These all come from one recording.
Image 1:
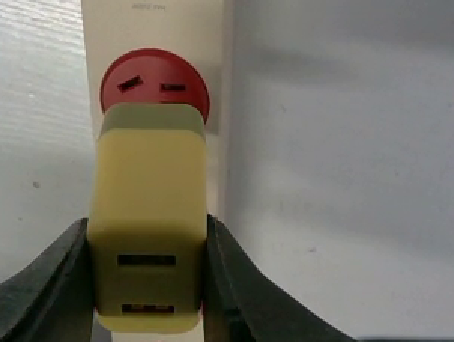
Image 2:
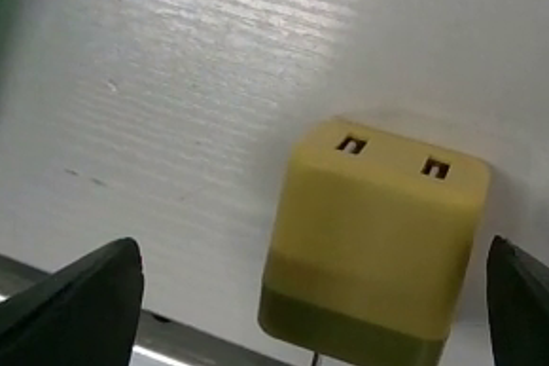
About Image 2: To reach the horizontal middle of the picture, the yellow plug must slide left.
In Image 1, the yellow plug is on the left.
